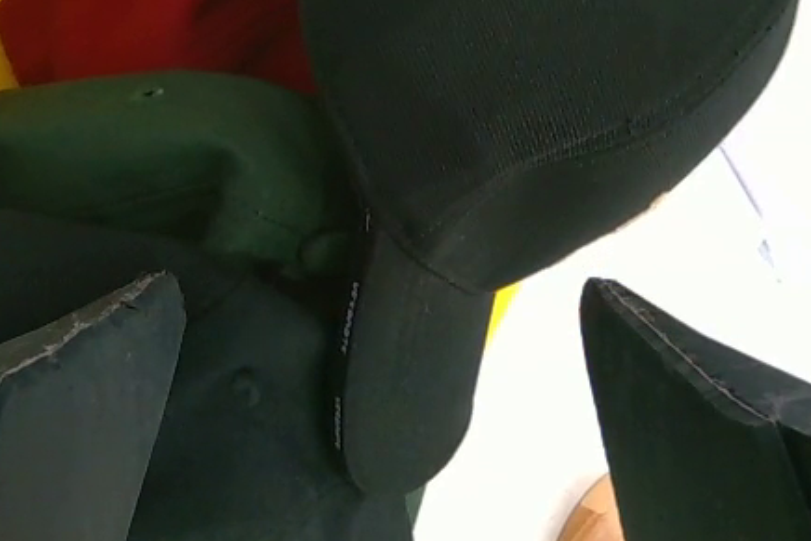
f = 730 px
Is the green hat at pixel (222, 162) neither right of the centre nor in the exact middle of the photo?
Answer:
yes
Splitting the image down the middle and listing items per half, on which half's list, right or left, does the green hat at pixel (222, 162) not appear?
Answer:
right
